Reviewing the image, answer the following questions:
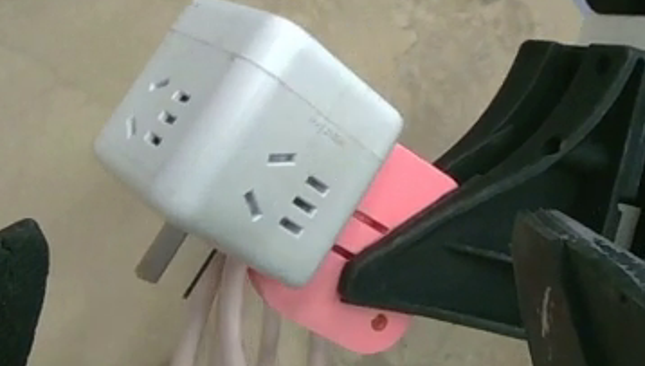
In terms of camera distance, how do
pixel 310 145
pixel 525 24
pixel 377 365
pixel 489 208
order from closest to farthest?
1. pixel 310 145
2. pixel 489 208
3. pixel 377 365
4. pixel 525 24

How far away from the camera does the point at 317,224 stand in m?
0.205

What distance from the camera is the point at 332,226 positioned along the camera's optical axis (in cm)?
20.8

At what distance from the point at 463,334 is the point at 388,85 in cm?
15.9

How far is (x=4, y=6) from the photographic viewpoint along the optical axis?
14.25 inches

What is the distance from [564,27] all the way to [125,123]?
20.73 inches

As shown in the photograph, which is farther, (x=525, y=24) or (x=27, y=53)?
(x=525, y=24)

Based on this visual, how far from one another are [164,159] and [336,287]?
8.3 cm

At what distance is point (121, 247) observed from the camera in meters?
0.358

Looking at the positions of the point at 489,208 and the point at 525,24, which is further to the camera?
the point at 525,24

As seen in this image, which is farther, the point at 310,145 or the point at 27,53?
the point at 27,53

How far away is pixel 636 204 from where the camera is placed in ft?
0.856

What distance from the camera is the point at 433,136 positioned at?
19.84 inches

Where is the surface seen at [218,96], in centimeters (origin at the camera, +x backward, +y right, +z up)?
(-18.6, -2.5, 2.1)

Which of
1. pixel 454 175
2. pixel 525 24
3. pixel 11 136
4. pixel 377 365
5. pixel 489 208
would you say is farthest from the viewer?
pixel 525 24

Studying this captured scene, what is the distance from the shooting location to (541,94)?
0.281 meters

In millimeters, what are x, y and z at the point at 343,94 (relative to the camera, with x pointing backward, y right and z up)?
(-200, 5, 23)

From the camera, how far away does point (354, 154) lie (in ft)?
0.677

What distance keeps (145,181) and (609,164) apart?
0.151 m

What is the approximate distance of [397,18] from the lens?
0.523 meters

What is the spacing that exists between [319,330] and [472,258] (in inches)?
2.14

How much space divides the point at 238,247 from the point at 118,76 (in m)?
0.215

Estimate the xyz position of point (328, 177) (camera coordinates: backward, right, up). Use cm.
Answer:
(-20.4, 0.2, 0.2)
